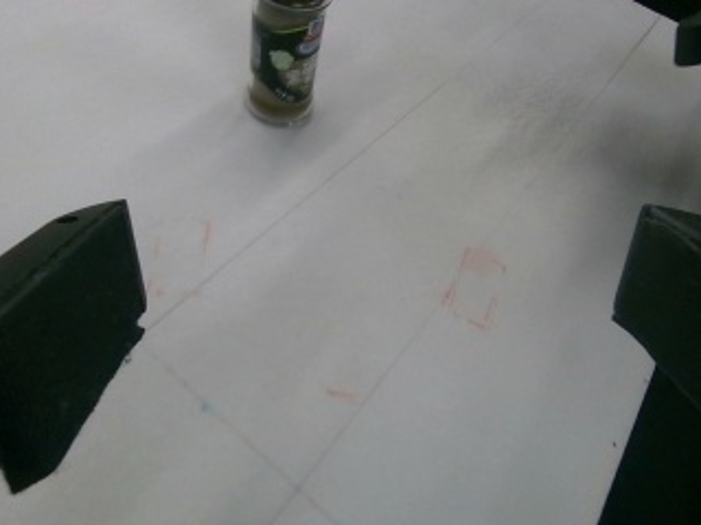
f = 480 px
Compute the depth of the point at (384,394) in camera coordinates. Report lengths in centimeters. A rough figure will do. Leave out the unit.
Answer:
21
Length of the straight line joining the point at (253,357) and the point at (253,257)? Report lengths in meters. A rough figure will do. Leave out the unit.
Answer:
0.05
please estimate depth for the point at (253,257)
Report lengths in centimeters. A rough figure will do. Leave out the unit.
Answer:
23
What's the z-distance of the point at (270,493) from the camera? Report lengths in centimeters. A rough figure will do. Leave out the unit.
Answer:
18
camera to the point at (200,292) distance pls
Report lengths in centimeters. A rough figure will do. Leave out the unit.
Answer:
22
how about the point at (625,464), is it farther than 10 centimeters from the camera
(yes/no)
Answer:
yes
